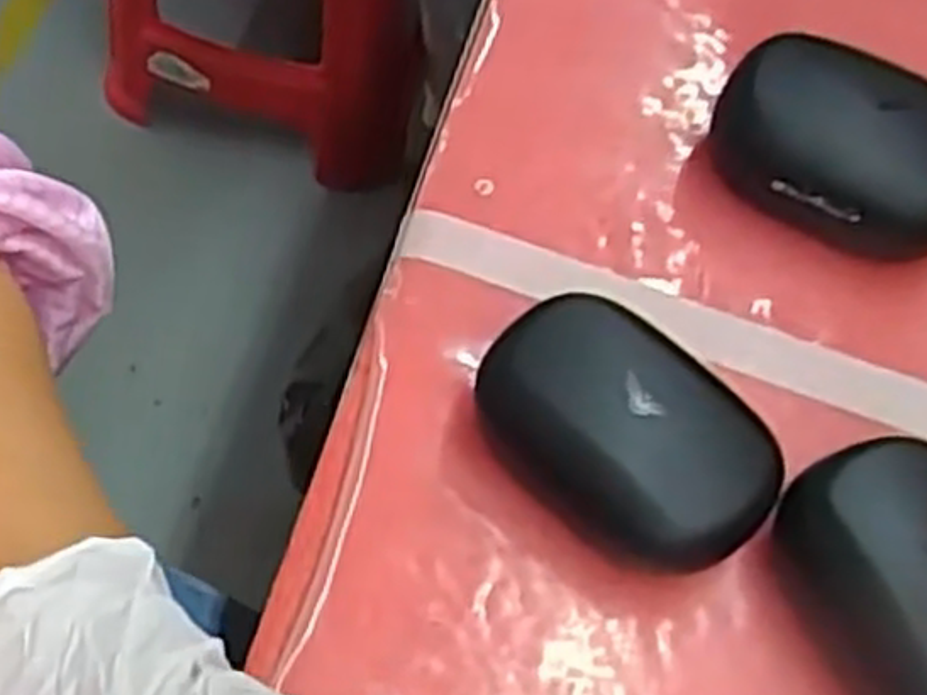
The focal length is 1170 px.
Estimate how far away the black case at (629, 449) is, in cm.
32.7
